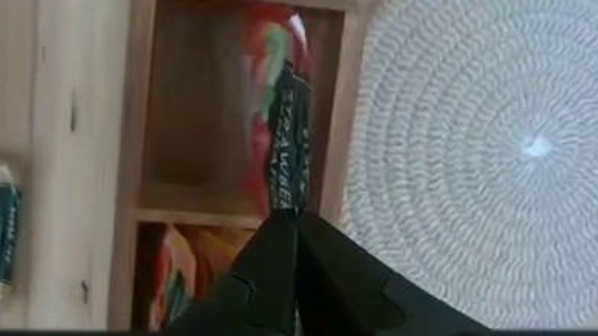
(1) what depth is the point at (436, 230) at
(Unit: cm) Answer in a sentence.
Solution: The range from the camera to the point at (436, 230) is 24 centimeters.
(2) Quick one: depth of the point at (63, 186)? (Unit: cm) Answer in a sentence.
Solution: Relative to the camera, the point at (63, 186) sits at a depth of 20 centimeters.
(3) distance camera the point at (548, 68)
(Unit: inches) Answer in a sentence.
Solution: The point at (548, 68) sits 9 inches from the camera.
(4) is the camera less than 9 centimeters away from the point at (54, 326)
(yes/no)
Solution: No
